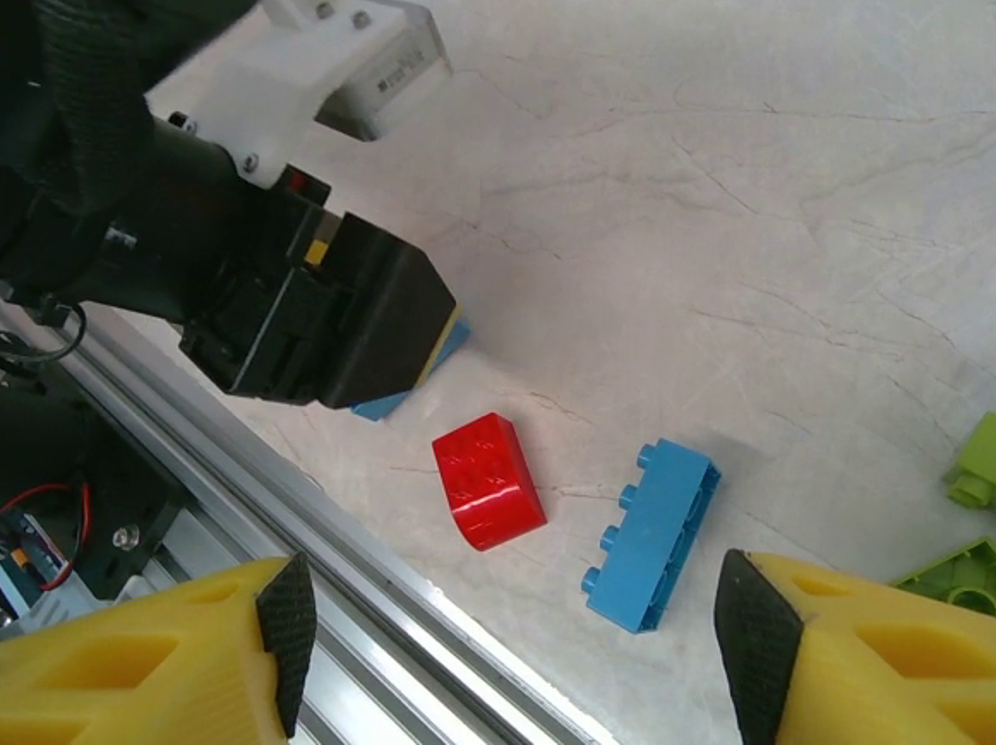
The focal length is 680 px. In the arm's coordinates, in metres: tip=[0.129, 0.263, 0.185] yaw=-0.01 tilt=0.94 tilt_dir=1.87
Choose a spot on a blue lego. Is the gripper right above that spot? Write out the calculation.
Blue lego: at (652, 535)
Where the gripper would land: (701, 615)
Gap right in the image: about -0.008 m
Gap up in the image: about 0.025 m
Image right, in the arm's axes = (cos(yaw), sin(yaw)) = (cos(-0.01), sin(-0.01)) = (1.000, -0.010)
Image up, in the arm's axes = (-sin(yaw), cos(yaw)) = (0.010, 1.000)
Move = gap right * image right + gap up * image up = -0.008 * (1.000, -0.010) + 0.025 * (0.010, 1.000) = (-0.008, 0.025) m
Goal = tip + move = (0.129, 0.263) + (-0.008, 0.025) = (0.121, 0.288) m
Distance to move = sqrt((-0.008)^2 + 0.025^2) = 0.026 m
Lined up (within 0.02 m)? 0.026 >= 0.02, so no
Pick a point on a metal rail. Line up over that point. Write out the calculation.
Metal rail: at (391, 608)
Where the gripper would land: (701, 615)
Gap right in the image: about -0.131 m
Gap up in the image: about 0.006 m
Image right, in the arm's axes = (cos(yaw), sin(yaw)) = (cos(-0.01), sin(-0.01)) = (1.000, -0.010)
Image up, in the arm's axes = (-sin(yaw), cos(yaw)) = (0.010, 1.000)
Move = gap right * image right + gap up * image up = -0.131 * (1.000, -0.010) + 0.006 * (0.010, 1.000) = (-0.131, 0.007) m
Goal = tip + move = (0.129, 0.263) + (-0.131, 0.007) = (-0.002, 0.270) m
Distance to move = sqrt((-0.131)^2 + 0.007^2) = 0.131 m
Lined up already (within 0.02 m)? 0.131 >= 0.02, so no
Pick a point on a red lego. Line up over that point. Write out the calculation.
Red lego: at (491, 480)
Where the gripper would land: (701, 615)
Gap right in the image: about -0.074 m
Gap up in the image: about 0.052 m
Image right, in the arm's axes = (cos(yaw), sin(yaw)) = (cos(-0.01), sin(-0.01)) = (1.000, -0.010)
Image up, in the arm's axes = (-sin(yaw), cos(yaw)) = (0.010, 1.000)
Move = gap right * image right + gap up * image up = -0.074 * (1.000, -0.010) + 0.052 * (0.010, 1.000) = (-0.073, 0.053) m
Goal = tip + move = (0.129, 0.263) + (-0.073, 0.053) = (0.056, 0.316) m
Distance to move = sqrt((-0.073)^2 + 0.053^2) = 0.090 m
Lined up already (within 0.02 m)? 0.090 >= 0.02, so no
